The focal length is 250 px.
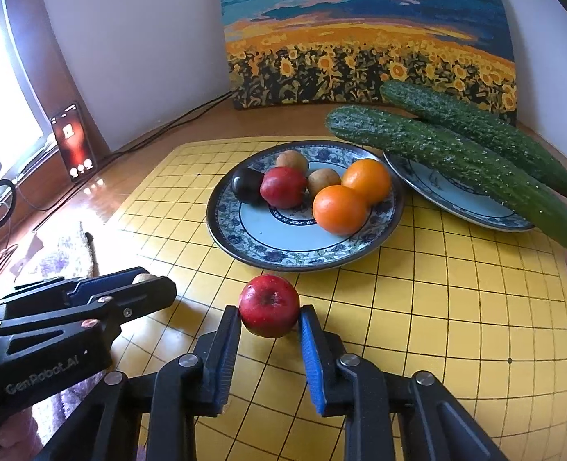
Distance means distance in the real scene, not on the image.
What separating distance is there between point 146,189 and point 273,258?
0.663ft

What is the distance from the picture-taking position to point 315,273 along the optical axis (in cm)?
15.1

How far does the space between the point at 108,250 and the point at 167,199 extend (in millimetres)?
81

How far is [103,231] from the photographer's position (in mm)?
230

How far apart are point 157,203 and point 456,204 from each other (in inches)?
10.77

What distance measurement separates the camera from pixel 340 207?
0.476ft

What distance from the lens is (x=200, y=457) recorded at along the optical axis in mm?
83

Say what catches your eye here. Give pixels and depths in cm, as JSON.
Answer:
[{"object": "plate", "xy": [271, 243], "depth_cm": 16.7}, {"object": "red apple", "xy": [269, 311], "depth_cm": 10.6}]

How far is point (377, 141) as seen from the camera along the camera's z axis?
182 mm

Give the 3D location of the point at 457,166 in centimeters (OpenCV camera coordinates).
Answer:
(12.1, -4.6, 14.1)

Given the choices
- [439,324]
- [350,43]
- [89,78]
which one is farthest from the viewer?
[89,78]

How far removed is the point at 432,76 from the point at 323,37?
0.172 m

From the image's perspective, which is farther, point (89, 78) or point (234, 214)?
point (89, 78)

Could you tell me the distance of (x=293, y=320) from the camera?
0.363 feet

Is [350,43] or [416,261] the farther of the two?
[350,43]

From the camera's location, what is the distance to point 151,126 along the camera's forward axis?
45.3 centimetres

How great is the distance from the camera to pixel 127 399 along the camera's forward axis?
5.5 centimetres

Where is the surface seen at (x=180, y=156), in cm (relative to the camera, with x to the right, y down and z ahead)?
(-13.5, -10.0, 30.6)
